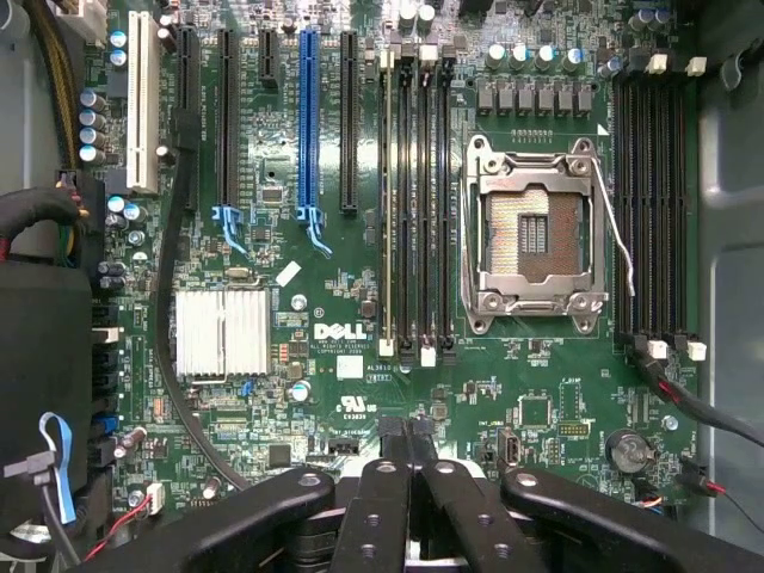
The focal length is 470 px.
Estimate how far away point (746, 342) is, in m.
0.222
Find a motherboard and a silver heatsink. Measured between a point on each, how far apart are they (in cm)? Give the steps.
Motherboard: pixel (442, 217), depth ≈ 23.9 cm
Silver heatsink: pixel (223, 325), depth ≈ 23.1 cm
Difference across the image ≈ 12.1 cm
Depth difference = 23.9 - 23.1 = 0.8 cm
Total distance = √(difference across the image² + depth difference²) = √(12.1² + 0.8²) = 12.1 cm
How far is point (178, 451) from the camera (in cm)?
23.8
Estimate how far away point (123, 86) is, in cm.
23.2
